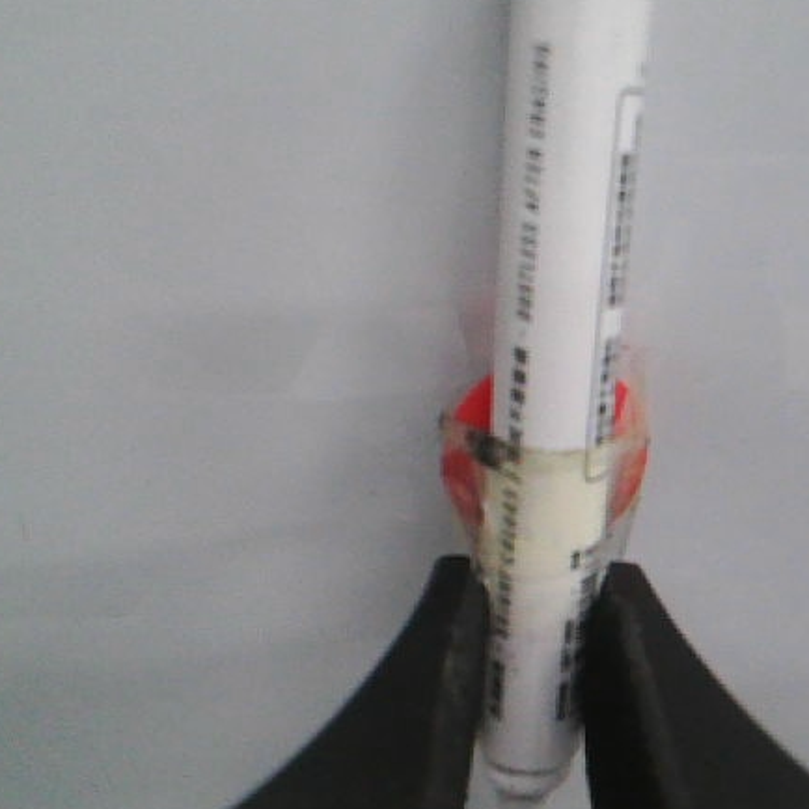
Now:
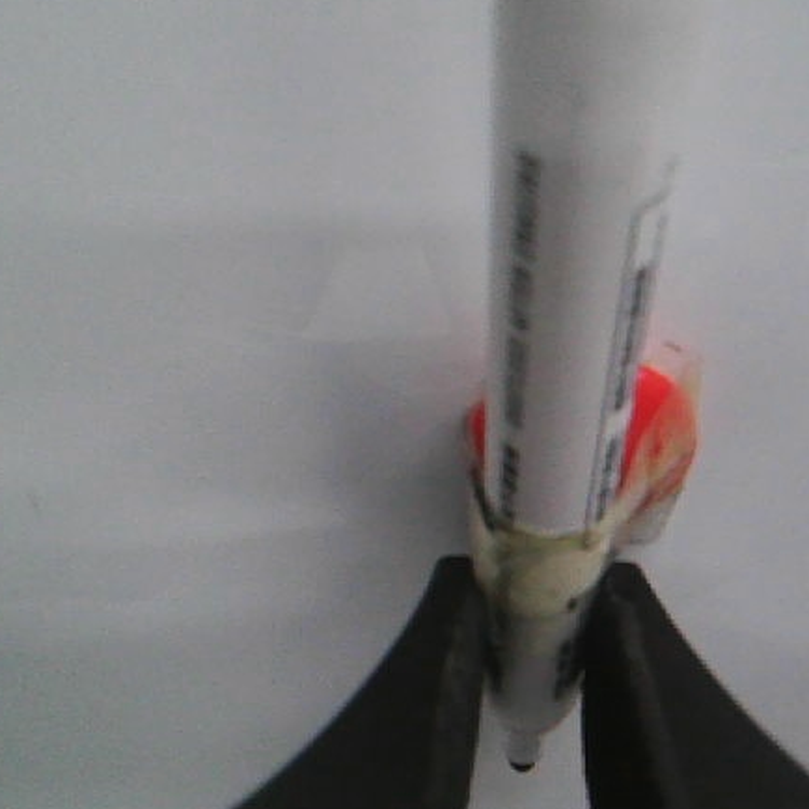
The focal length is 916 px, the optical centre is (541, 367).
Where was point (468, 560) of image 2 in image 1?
on the gripper
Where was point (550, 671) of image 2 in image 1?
moved
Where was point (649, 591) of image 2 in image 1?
on the gripper
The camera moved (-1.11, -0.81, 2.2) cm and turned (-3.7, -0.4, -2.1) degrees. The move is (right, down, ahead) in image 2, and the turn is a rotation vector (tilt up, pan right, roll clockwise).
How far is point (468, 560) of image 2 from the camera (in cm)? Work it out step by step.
Same point in image 1: it moves with the camera, so can't triangulate
Depth by eye ≈ 11.2 cm
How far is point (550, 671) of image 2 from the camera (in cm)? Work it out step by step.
Same point in image 1: it moved, so can't triangulate
Depth by eye ≈ 10.5 cm
